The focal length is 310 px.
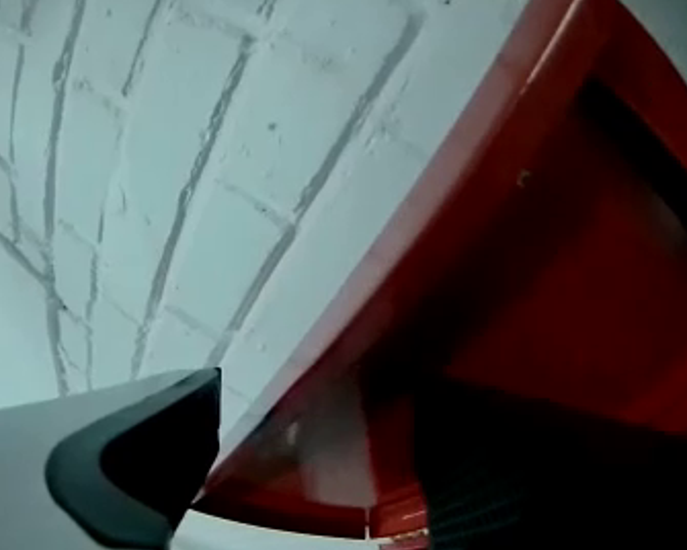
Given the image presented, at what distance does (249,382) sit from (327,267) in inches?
5.21

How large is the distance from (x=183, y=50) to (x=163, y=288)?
161mm

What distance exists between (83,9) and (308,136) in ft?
0.553

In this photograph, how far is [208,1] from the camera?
10.4cm

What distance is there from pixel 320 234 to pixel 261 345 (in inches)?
3.94

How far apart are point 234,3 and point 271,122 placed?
0.196ft

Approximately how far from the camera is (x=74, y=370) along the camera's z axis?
1.082 feet

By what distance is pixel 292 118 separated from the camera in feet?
0.423

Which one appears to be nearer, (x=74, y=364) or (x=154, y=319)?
(x=154, y=319)

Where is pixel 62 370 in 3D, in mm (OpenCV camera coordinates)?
(-399, 152, 346)

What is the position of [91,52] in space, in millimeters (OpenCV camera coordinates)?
(-151, -130, 122)

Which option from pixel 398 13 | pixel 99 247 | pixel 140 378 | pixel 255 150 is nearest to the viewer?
pixel 398 13

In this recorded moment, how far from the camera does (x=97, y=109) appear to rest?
0.142 meters

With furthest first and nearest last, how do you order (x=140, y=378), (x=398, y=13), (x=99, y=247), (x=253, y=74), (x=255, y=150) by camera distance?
(x=140, y=378) > (x=99, y=247) > (x=255, y=150) > (x=253, y=74) > (x=398, y=13)

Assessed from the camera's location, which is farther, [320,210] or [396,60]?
[320,210]

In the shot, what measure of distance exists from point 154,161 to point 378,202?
0.434 feet

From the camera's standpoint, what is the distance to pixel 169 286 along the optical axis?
204 millimetres

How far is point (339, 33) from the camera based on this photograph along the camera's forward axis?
0.346 ft

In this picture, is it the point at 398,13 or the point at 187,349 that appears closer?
the point at 398,13

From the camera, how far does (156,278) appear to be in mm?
203

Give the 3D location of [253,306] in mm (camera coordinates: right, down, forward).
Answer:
(-58, 21, 196)

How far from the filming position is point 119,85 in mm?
132

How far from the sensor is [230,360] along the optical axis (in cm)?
22.9
